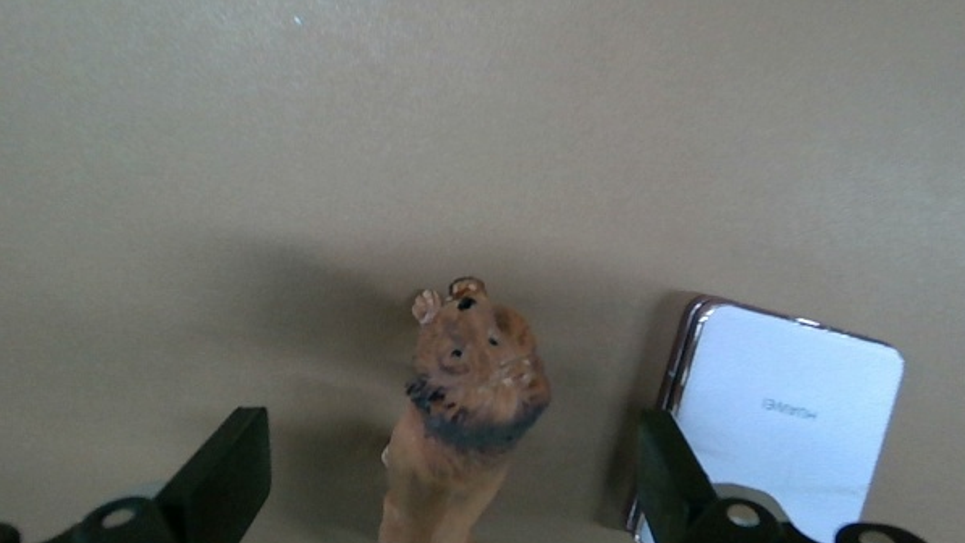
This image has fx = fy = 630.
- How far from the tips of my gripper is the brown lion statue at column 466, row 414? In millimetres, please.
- 29 mm.
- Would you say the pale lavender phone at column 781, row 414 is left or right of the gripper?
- Right.
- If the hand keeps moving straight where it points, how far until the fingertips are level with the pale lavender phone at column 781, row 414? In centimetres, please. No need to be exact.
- 4 cm.
